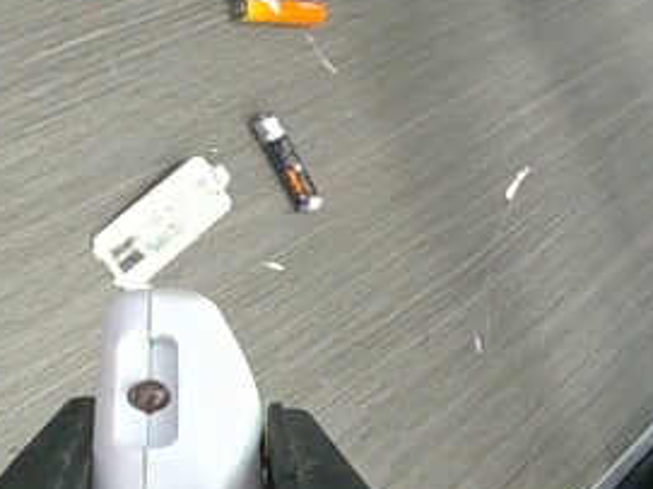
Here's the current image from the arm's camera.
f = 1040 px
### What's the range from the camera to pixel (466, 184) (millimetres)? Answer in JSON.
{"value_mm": 505}

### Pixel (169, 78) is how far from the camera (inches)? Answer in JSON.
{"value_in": 15.5}

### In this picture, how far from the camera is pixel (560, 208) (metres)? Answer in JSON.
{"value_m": 0.553}

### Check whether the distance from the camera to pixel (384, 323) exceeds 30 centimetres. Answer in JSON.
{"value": true}

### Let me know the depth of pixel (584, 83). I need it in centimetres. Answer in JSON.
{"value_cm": 58.7}

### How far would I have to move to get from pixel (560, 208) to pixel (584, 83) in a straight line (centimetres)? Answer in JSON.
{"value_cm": 7.9}

